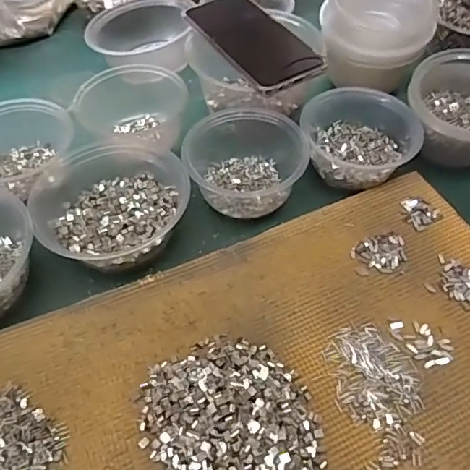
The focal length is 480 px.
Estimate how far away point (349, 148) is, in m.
0.459
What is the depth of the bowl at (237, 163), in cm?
47.8
